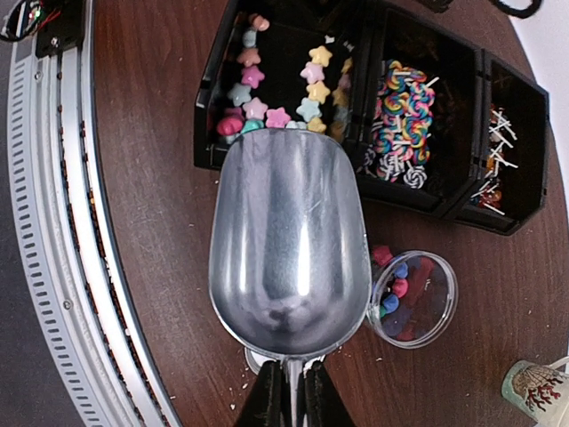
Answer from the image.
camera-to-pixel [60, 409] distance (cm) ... 25
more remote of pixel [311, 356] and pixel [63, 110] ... pixel [63, 110]
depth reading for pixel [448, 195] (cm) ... 26
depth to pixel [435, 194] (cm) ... 27
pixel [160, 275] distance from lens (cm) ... 28
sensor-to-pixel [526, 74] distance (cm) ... 39
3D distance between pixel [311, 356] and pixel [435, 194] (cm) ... 24
